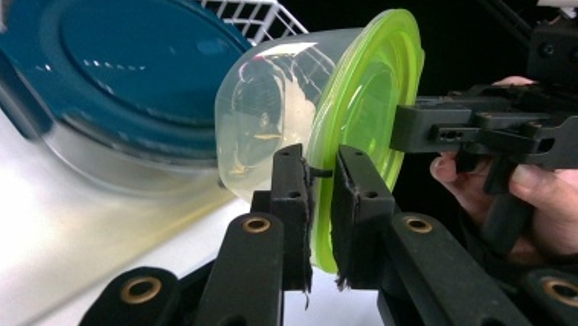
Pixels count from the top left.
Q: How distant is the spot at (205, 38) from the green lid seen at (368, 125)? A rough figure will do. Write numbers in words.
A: Thirteen centimetres
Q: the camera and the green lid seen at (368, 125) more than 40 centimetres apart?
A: No
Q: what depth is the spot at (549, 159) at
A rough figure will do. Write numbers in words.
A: Seventeen centimetres
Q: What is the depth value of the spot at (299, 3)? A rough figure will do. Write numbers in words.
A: One hundred twenty-eight centimetres
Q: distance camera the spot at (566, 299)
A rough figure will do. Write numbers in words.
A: Five centimetres
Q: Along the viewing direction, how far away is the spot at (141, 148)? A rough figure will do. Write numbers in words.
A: Fifteen centimetres
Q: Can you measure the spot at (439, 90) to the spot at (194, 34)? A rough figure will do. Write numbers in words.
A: One hundred four centimetres
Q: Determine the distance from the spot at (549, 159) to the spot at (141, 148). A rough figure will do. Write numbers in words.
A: Twenty centimetres
